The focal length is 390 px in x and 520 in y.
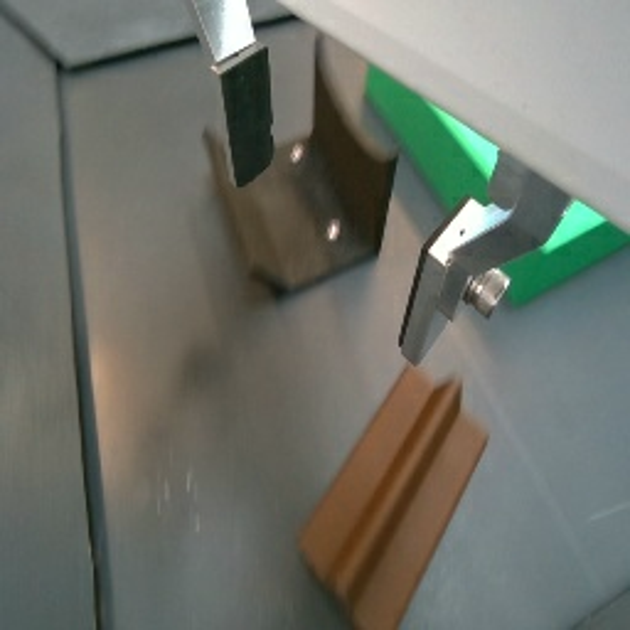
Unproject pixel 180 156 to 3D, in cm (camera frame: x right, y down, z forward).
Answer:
(-11.6, -10.9, 35.1)

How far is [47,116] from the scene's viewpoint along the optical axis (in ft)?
1.154

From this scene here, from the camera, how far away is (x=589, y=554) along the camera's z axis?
0.214 meters

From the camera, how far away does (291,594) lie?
203 millimetres

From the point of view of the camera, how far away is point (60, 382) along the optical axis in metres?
0.235

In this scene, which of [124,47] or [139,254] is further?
[124,47]

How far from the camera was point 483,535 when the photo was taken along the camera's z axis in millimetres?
217

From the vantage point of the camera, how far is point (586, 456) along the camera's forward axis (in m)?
0.238

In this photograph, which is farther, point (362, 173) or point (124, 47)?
point (124, 47)

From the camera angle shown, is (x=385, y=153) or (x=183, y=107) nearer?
(x=385, y=153)

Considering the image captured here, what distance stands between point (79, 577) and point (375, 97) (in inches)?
14.70

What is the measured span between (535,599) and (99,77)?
498 mm

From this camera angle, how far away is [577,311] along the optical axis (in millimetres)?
285

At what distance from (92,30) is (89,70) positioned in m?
0.029

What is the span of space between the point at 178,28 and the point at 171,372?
1.037 ft

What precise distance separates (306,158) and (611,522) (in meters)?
0.290

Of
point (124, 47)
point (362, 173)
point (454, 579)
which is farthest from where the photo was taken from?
point (124, 47)

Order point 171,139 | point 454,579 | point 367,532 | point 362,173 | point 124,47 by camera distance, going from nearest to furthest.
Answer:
point 367,532, point 454,579, point 362,173, point 171,139, point 124,47

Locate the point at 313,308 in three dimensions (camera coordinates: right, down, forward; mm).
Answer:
(4, -3, 282)

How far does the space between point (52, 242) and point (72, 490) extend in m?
0.148

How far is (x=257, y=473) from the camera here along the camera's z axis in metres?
0.230

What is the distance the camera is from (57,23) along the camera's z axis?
15.40 inches

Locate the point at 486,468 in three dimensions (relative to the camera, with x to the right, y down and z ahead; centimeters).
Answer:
(10.9, 7.1, 23.4)
